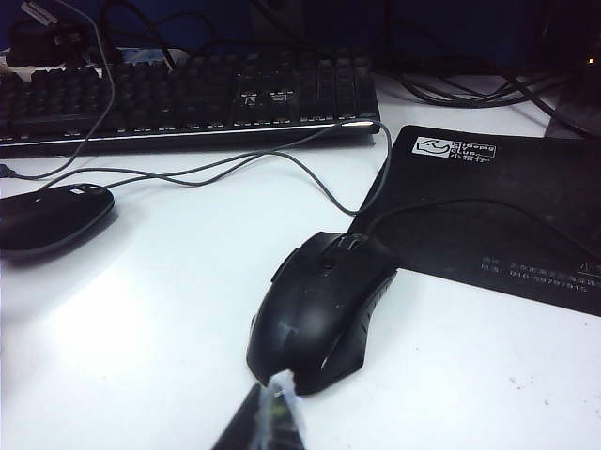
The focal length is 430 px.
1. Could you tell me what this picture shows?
A white desk holds a black keyboard, two dark computer mice, a black mouse pad with white printing and a tangle of cables, with a dark pale-tipped piece poking in at the bottom edge.
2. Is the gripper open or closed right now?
It's hard to tell, because only a dark piece with a pale tip shows at the bottom edge.
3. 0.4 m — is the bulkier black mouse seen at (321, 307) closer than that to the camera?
yes
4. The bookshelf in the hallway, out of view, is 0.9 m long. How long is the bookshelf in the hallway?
The bookshelf in the hallway is 0.9 m long.
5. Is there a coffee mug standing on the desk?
No, there's no coffee mug in view.
